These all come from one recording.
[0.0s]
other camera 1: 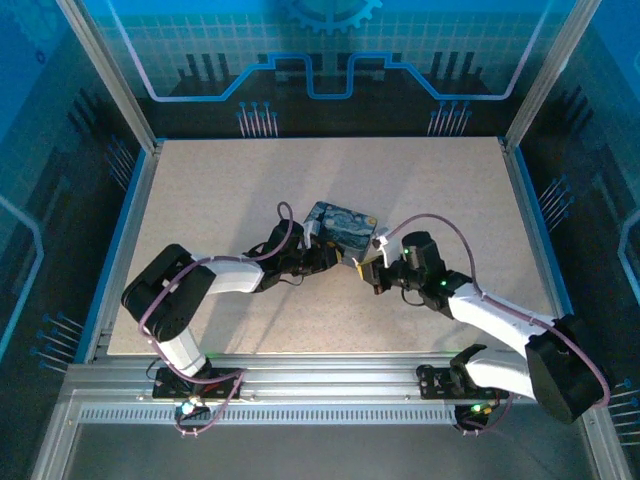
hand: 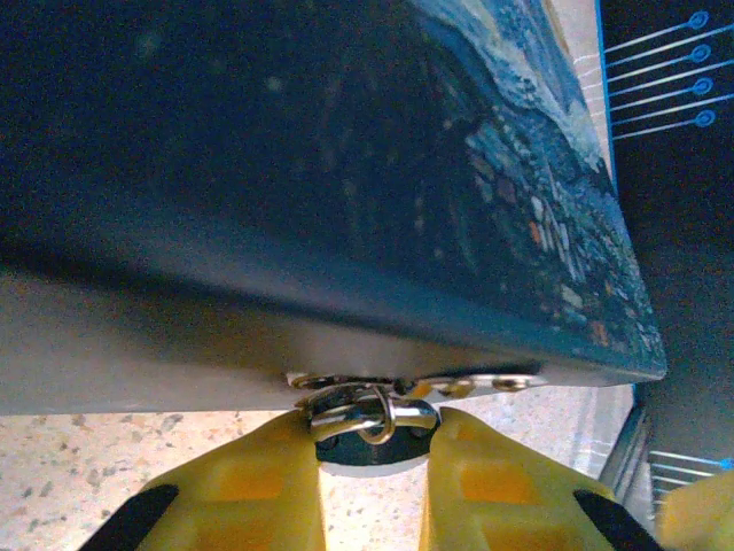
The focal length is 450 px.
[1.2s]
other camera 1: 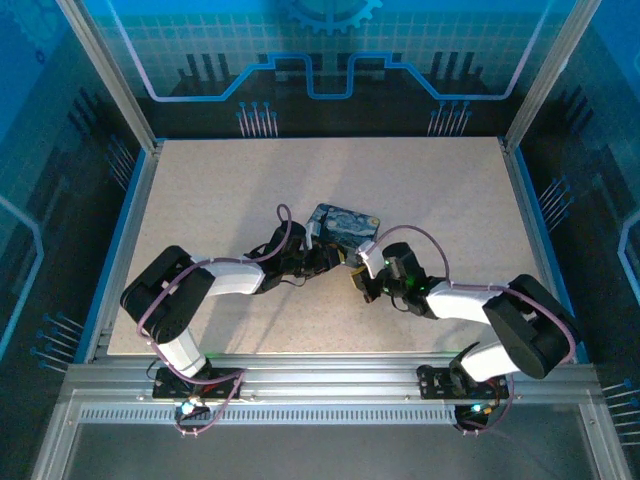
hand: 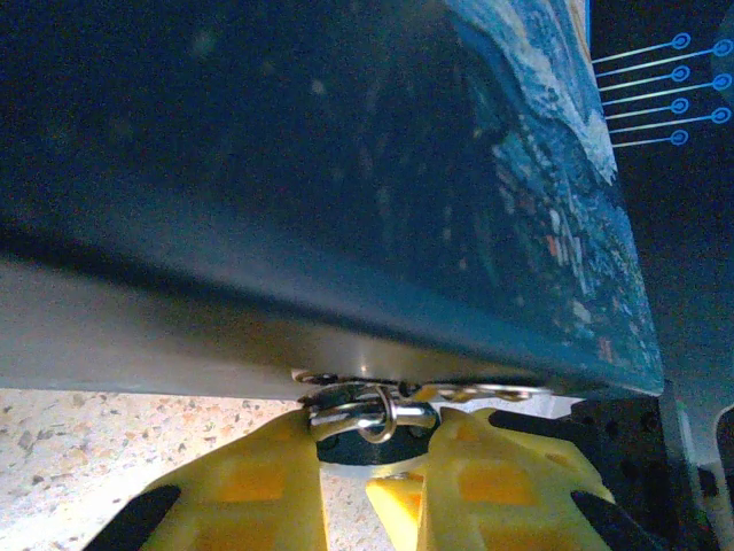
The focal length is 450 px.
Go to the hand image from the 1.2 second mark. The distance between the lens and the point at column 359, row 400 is eight centimetres.
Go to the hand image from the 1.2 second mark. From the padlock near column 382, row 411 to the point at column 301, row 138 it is five centimetres.
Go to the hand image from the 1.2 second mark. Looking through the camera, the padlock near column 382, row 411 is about eight centimetres away.
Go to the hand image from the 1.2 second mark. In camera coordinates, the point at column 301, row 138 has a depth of four centimetres.
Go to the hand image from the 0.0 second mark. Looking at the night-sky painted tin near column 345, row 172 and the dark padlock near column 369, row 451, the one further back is the dark padlock.
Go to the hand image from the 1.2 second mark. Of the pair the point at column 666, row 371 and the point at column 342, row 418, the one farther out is the point at column 666, row 371.
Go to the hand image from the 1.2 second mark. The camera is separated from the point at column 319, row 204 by four centimetres.
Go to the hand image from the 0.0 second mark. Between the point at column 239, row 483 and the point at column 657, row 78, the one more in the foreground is the point at column 239, row 483.
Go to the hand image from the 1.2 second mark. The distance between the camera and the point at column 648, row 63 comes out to fifty-four centimetres.
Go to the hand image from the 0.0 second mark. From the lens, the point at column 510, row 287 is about six centimetres away.
